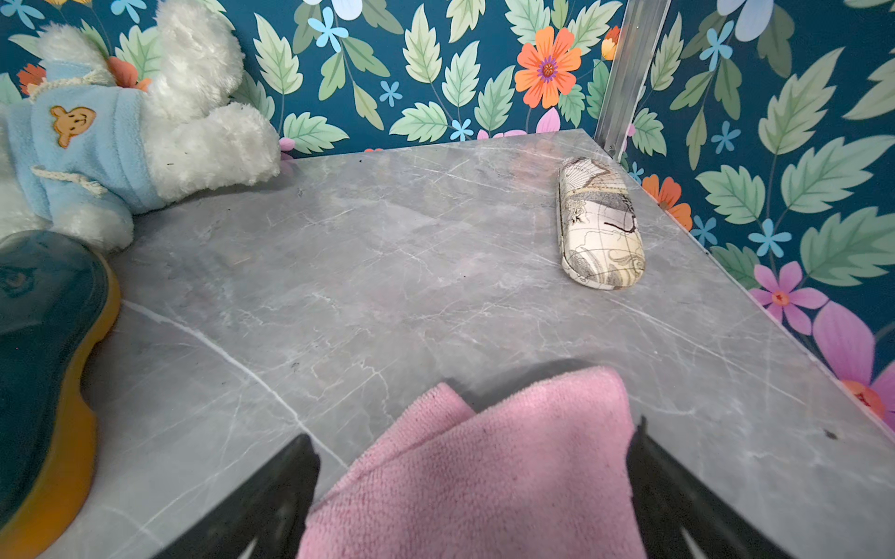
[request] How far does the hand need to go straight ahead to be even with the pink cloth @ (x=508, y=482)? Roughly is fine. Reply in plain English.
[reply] The forward offset of the pink cloth @ (x=508, y=482) from the gripper's fingertips along the gripper's pointing direction is 2 cm.
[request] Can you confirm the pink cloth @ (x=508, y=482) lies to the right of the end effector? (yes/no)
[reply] Yes.
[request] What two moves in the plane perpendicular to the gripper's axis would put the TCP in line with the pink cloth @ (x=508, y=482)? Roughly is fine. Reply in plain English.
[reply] The in-plane displacement from the gripper axis to the pink cloth @ (x=508, y=482) amounts to 2 cm right and 5 cm down.
